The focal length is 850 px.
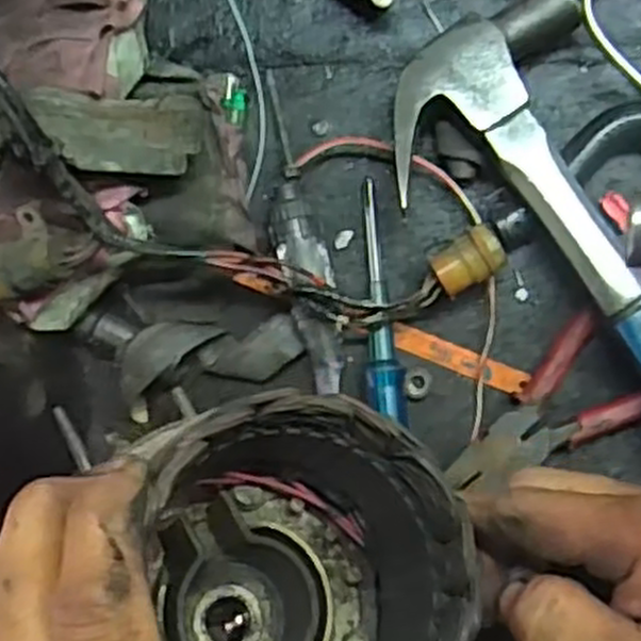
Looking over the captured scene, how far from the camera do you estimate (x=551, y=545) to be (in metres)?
0.266

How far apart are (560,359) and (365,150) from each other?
144 mm

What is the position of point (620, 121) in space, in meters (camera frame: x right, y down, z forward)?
(0.144, -0.095, 0.390)

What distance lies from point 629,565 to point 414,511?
0.073 metres

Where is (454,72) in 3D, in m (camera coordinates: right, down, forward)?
(0.063, -0.116, 0.390)

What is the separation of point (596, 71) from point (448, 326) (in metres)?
0.150

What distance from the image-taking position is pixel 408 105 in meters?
0.389

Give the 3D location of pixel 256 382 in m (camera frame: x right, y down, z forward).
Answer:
(-0.030, 0.031, 0.443)

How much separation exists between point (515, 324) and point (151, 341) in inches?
7.15

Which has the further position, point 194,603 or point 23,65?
point 23,65

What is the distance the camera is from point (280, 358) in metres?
0.439

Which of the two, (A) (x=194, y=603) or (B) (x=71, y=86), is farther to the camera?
(B) (x=71, y=86)

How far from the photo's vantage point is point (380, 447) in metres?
0.283

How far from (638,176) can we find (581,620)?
0.817 ft

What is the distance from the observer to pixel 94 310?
0.450m

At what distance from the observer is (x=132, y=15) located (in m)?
0.442

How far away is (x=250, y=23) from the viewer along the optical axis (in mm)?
447

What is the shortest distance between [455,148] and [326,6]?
0.337ft

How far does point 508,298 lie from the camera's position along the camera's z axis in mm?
423

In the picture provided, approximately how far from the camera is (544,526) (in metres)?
0.267
